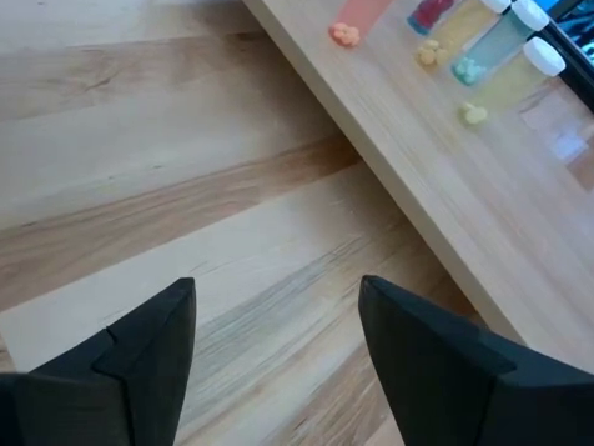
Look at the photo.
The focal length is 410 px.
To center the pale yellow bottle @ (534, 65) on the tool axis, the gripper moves 17.0 cm to the right and 6.4 cm up.
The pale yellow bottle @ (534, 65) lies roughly 24.8 cm from the fingertips.
